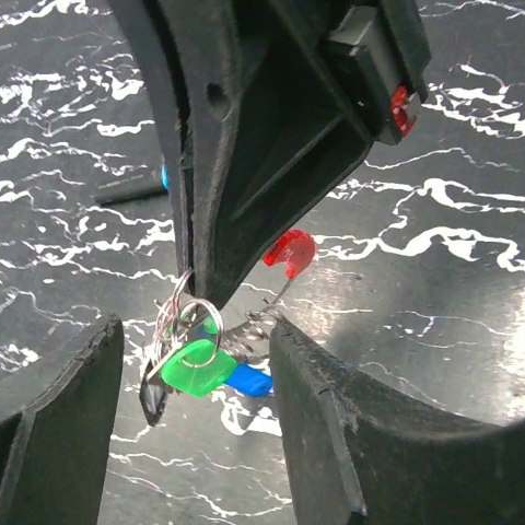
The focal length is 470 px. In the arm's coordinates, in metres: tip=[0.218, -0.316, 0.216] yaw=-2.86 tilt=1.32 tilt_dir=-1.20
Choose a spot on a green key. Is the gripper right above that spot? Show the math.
Green key: pixel (196, 380)
Going straight down, the gripper lands at: (213, 339)
Offset right in the picture ≈ -0.009 m
Offset up in the picture ≈ -0.012 m
Picture right, in the arm's axes = (cos(yaw), sin(yaw)) = (cos(-2.86), sin(-2.86)) = (-0.961, -0.278)
Picture up, in the arm's axes = (-sin(yaw), cos(yaw)) = (0.278, -0.961)
Move = offset right × picture right + offset up × picture up = -0.009 × (-0.961, -0.278) + (-0.012) × (0.278, -0.961) = (0.005, 0.014) m
New position = tip + move = (0.218, -0.316) + (0.005, 0.014) = (0.223, -0.302) m
Length of the move = √(0.005² + 0.014²) = 0.015 m
Lined up (within 0.02 m)? 0.015 < 0.02, so yes
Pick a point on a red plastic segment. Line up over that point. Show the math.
Red plastic segment: pixel (293, 251)
Going straight down, the gripper lands at: (213, 339)
Offset right in the picture ≈ 0.024 m
Offset up in the picture ≈ 0.053 m
Picture right, in the arm's axes = (cos(yaw), sin(yaw)) = (cos(-2.86), sin(-2.86)) = (-0.961, -0.278)
Picture up, in the arm's axes = (-sin(yaw), cos(yaw)) = (0.278, -0.961)
Move = offset right × picture right + offset up × picture up = 0.024 × (-0.961, -0.278) + 0.053 × (0.278, -0.961) = (-0.008, -0.058) m
New position = tip + move = (0.218, -0.316) + (-0.008, -0.058) = (0.210, -0.374) m
Length of the move = √((-0.008)² + (-0.058)²) = 0.059 m
Lined up to begin with (within 0.02 m)? 0.059 ≥ 0.02, so no
